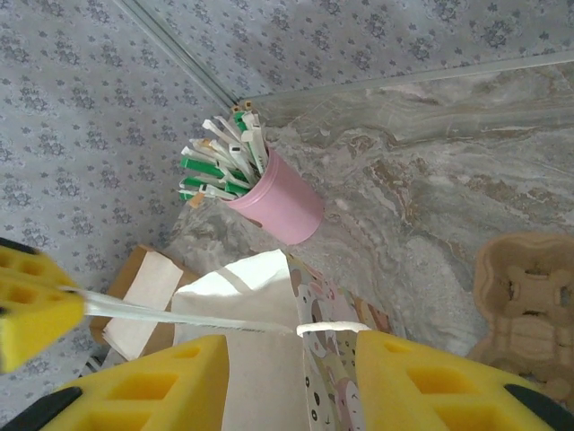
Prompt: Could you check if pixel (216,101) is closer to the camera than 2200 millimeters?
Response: yes

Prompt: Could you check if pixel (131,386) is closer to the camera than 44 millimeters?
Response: no

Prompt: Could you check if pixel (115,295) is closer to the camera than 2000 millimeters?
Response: yes

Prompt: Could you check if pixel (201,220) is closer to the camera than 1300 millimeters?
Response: yes

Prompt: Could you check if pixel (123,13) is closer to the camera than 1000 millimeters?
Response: yes

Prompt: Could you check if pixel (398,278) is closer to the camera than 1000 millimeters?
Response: yes

